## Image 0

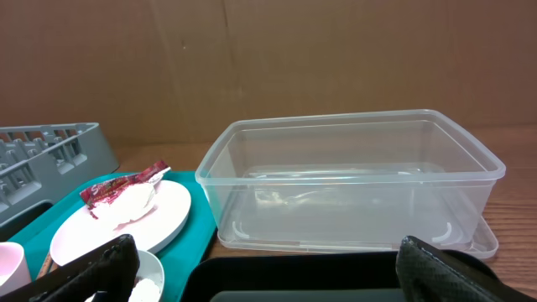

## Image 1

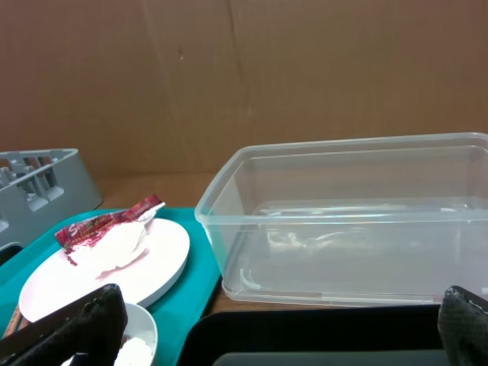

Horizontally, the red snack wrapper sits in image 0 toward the left.
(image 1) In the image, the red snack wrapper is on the left.
